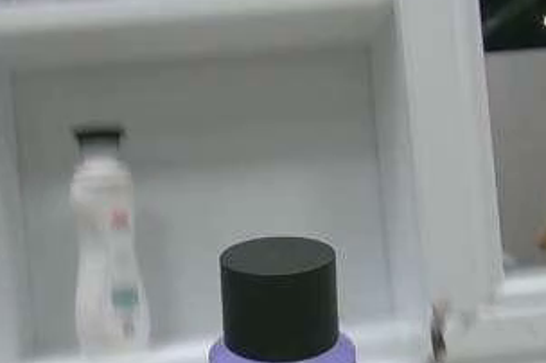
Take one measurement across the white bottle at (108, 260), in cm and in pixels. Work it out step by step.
True span ≈ 14.1 cm
Edges: (103, 126), (113, 350)
Apparent span = √((113 − 103)² + (350 − 126)²) = 224 px
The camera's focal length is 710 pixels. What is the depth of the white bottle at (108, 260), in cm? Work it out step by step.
Depth = focal length × true span / apparent span = 710 × 14.1 / 224 = 44.7 cm
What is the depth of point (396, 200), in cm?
47.1
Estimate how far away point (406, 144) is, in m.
0.432
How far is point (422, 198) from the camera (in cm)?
41.6
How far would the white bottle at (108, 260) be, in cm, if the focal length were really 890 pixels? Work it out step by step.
Depth = focal length × true span / apparent span = 890 × 14.1 / 224 = 56.0 cm
